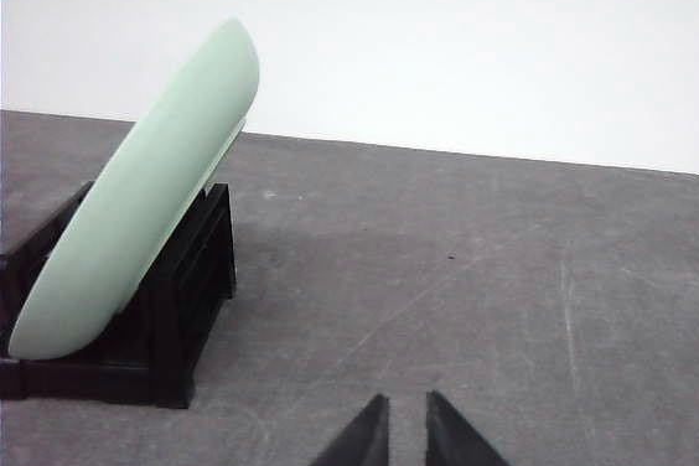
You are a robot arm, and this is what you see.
Looking at this picture, how long is the white plate?
A. 17.3 centimeters
B. 28.1 centimeters
Answer: A.
Tell me how far into the scene the white plate sits, measured from the camera.
A. 12.4 centimeters
B. 21.1 centimeters
Answer: B.
